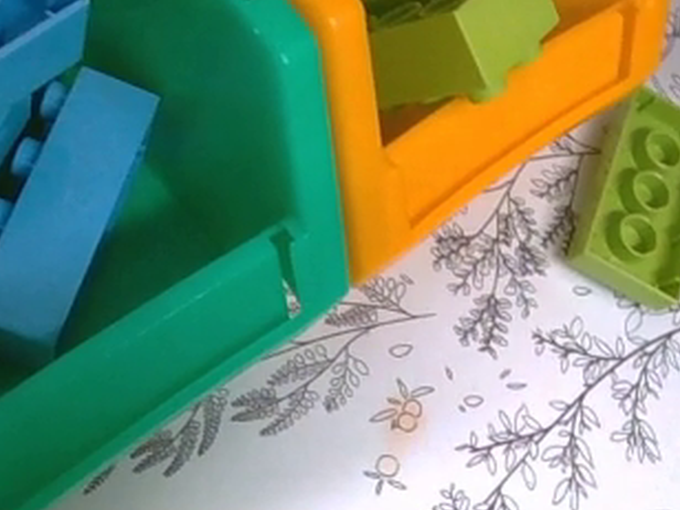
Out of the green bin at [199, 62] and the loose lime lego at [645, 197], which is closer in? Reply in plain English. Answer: The green bin is closest.
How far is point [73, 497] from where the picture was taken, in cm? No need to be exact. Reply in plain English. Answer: It's roughly 19 centimetres from the lens.
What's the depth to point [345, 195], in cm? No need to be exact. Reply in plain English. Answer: It's 18 centimetres away.
